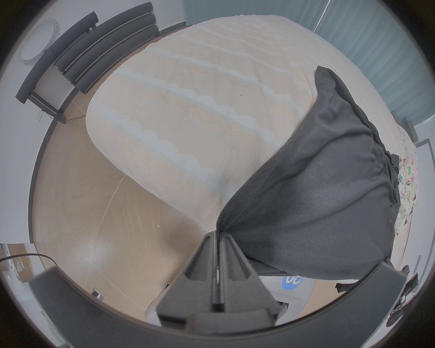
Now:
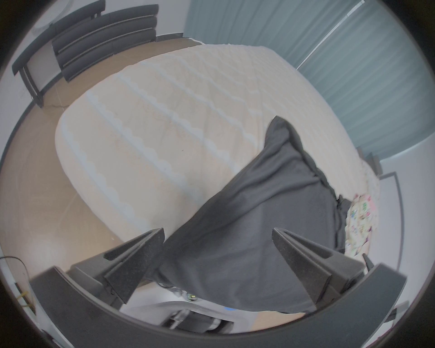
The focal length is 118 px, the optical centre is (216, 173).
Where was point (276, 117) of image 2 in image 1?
[319, 67]
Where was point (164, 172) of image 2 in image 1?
[227, 116]
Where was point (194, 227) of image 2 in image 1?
[276, 173]
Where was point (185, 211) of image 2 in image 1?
[261, 157]
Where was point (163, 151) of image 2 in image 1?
[221, 97]
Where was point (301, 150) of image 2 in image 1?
[351, 100]
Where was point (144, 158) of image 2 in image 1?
[200, 105]
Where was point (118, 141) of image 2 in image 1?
[165, 96]
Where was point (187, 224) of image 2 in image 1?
[268, 171]
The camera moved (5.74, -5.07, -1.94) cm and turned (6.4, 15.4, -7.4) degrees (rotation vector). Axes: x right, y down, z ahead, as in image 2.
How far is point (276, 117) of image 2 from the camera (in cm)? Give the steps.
Same point in image 1: (319, 67)
Lens distortion: too large to triangulate
Depth ≈ 25.4 cm
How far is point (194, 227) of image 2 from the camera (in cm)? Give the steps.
Same point in image 1: (276, 173)
Lens distortion: too large to triangulate
Depth ≈ 14.4 cm
